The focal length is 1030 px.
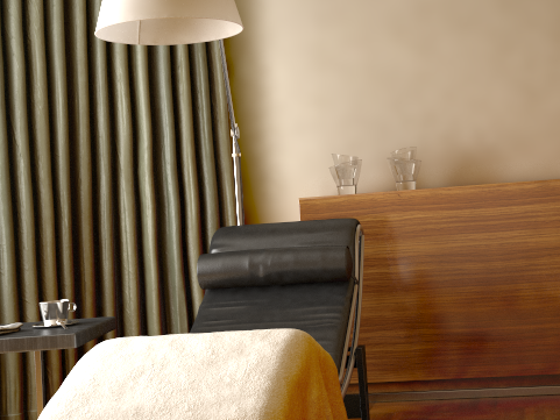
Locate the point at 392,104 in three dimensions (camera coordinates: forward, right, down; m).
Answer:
(4.86, 0.54, -0.51)

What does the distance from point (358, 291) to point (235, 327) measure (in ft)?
1.69

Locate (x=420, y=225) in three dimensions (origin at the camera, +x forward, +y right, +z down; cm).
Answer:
(439, 60, 6)

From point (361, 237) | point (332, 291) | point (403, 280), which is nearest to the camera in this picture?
point (332, 291)

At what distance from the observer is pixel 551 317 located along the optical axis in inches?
168

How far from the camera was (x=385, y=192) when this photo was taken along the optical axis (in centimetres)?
442

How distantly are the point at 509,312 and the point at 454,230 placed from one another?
411 millimetres

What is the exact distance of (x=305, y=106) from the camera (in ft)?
16.3

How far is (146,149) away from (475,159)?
1.52 m

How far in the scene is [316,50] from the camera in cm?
494

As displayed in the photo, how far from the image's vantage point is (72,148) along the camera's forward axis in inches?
178

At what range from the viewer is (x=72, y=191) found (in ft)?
14.8

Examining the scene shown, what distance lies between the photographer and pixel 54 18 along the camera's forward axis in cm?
441

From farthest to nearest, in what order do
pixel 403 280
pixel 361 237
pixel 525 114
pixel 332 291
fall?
pixel 525 114 > pixel 403 280 > pixel 361 237 > pixel 332 291

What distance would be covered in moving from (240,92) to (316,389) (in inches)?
97.9

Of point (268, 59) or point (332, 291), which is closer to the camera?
point (332, 291)

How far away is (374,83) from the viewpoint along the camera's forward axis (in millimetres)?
4876

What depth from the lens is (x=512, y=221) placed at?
14.1ft

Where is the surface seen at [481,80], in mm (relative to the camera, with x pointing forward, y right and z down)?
(4760, 948, -607)

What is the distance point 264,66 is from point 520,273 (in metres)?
1.62

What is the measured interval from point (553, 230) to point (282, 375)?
2045 mm

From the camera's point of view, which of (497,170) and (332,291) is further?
(497,170)
